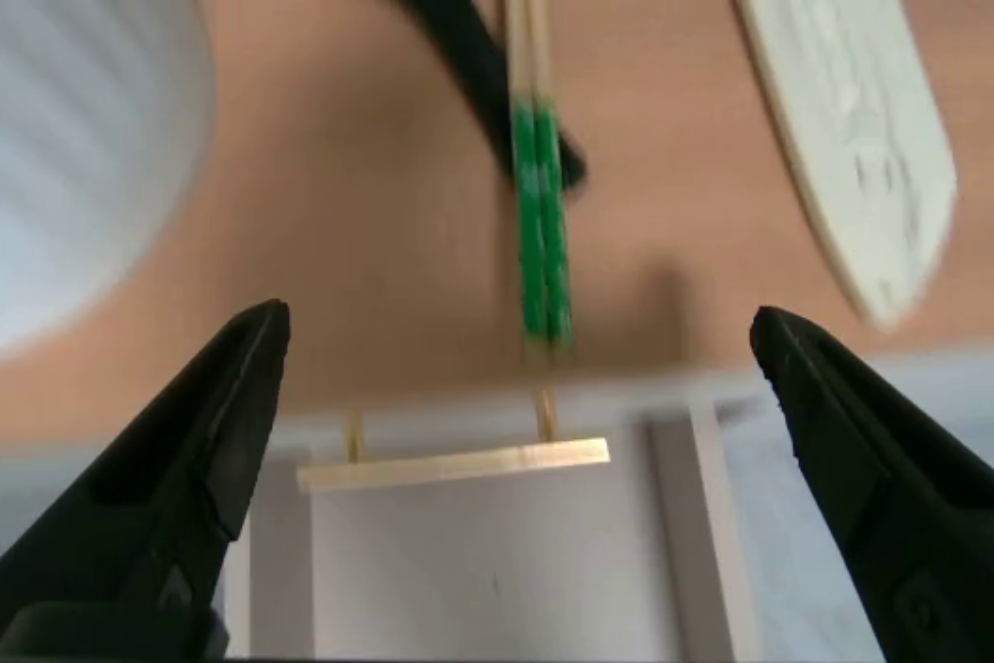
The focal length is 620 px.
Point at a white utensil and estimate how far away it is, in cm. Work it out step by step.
Position in the image: (859, 153)
Opposite edges: (790, 172), (940, 122)
Apparent size = √((940 − 790)² + (172 − 122)²) = 158 px
True size ≈ 5.1 cm
Depth = focal length × true size ÷ apparent size = 620 × 5.1 ÷ 158 = 20.0 cm
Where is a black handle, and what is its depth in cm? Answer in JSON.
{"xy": [481, 76], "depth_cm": 21.9}
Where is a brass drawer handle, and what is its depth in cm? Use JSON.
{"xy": [453, 462], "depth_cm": 31.2}
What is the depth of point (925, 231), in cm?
19.4
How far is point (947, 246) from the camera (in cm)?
19.8
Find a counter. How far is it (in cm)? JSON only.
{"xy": [352, 282], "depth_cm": 20.5}
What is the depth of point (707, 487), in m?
0.445
